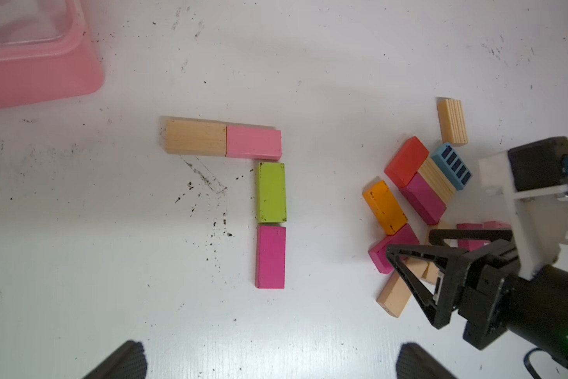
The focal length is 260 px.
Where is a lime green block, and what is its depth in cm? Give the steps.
Pixel: (272, 192)
Edges: (270, 162), (272, 222)
Size in pixels = sqrt((272 - 270)**2 + (222 - 162)**2) = 60 px
True size ~ 6.0 cm
Distance = focal length * true size / size in pixels = 260 * 6.0 / 60 = 26.0 cm
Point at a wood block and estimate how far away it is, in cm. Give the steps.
Pixel: (192, 137)
Edges: (165, 136), (226, 139)
Size in pixels = sqrt((226 - 165)**2 + (139 - 136)**2) = 61 px
True size ~ 5.9 cm
Distance = focal length * true size / size in pixels = 260 * 5.9 / 61 = 25.1 cm
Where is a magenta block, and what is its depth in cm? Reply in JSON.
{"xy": [405, 236], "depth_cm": 31.2}
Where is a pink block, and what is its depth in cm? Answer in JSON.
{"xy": [272, 234], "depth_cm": 27.0}
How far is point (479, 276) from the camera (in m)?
0.206
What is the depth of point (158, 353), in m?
0.242
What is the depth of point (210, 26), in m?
0.297
